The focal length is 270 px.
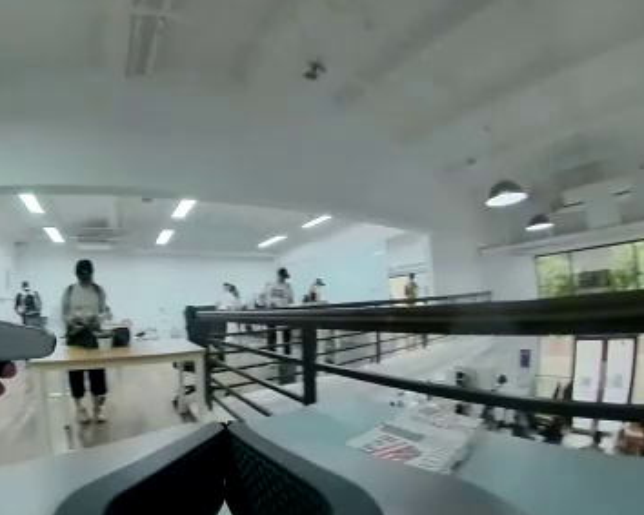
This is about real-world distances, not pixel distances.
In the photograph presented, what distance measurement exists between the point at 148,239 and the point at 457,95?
5661 mm

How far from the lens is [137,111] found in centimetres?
204.4

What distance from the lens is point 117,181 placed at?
74.45 inches

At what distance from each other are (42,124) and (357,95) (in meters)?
3.440

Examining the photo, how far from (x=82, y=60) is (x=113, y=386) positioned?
3755mm

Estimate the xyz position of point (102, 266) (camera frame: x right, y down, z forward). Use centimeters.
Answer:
(-411.7, 9.0, 411.3)

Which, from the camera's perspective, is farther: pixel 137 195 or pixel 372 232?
pixel 372 232

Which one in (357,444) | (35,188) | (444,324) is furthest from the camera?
(35,188)

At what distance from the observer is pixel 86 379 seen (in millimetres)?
1863

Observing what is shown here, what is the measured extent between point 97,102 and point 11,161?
942 millimetres

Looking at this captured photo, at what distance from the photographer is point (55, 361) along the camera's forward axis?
1.064 m

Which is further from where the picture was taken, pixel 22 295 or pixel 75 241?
pixel 75 241

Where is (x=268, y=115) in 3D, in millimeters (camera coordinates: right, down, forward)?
(-538, -1649, 3004)

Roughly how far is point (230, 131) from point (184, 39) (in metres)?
1.023

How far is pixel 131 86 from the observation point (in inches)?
79.21

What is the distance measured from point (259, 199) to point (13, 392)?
3.900m

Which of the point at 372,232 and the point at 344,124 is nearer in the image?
the point at 344,124

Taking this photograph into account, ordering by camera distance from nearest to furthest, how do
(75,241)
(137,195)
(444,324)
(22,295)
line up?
(444,324) → (137,195) → (22,295) → (75,241)

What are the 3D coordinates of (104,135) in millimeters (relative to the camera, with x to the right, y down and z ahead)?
(-1814, -1164, 1830)

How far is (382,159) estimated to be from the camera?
4.277m

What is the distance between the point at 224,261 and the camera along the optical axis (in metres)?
5.389

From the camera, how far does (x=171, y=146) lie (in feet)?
7.424

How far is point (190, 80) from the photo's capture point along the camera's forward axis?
240.5cm
